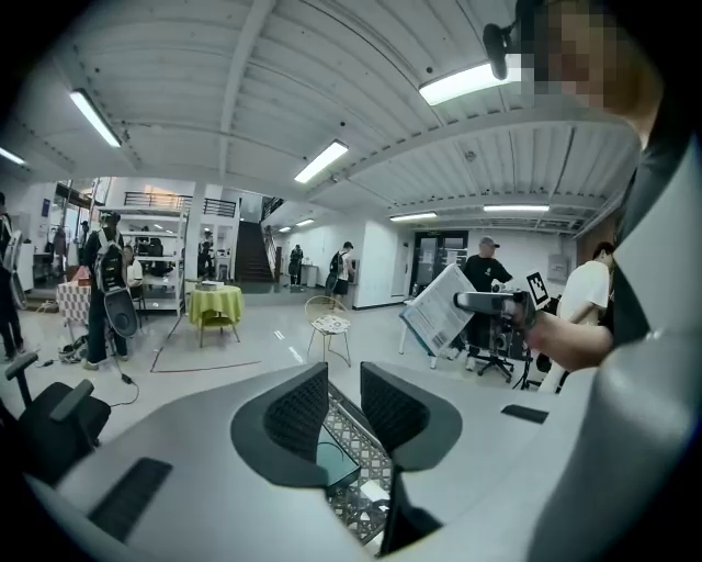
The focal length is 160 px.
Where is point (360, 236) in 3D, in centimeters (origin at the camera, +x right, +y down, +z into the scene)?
(37.1, -114.6, 408.8)

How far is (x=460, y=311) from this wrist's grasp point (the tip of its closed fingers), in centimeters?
20.9

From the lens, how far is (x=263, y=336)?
2199mm

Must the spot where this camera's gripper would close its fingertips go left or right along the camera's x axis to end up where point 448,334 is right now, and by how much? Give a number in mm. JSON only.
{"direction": "right", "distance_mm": 147}

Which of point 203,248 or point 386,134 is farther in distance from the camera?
point 203,248

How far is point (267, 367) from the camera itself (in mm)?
1545

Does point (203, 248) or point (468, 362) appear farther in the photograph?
point (203, 248)

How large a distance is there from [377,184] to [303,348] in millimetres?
3211

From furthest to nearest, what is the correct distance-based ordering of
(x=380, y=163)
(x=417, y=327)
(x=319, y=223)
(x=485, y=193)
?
(x=319, y=223) → (x=485, y=193) → (x=380, y=163) → (x=417, y=327)

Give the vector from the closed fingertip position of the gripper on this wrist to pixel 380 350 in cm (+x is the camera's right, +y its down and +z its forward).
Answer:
(48.1, 93.0, 211.3)

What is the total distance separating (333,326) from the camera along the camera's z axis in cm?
175.1

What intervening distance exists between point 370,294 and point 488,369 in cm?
315.2

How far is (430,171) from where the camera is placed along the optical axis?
7.403 ft

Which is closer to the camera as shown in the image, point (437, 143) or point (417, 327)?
point (417, 327)

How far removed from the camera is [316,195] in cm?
334.8

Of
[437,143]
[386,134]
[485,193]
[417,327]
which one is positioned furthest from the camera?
[485,193]

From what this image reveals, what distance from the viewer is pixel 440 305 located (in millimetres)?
232

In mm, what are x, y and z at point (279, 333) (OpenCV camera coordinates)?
(-1024, 795, 2389)

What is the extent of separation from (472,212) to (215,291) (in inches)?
197.75

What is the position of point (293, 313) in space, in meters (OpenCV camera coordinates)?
(-1.113, 0.677, 3.404)

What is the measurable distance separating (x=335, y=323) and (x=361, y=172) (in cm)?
232.9

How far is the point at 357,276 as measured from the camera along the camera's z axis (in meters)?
4.16

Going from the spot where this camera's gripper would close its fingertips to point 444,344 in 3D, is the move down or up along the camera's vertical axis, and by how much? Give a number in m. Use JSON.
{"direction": "down", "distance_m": 0.040}

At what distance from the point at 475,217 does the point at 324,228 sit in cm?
417.8

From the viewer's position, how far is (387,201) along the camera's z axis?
371.5 cm

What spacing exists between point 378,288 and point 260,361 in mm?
3598

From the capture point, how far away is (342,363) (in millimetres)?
1827
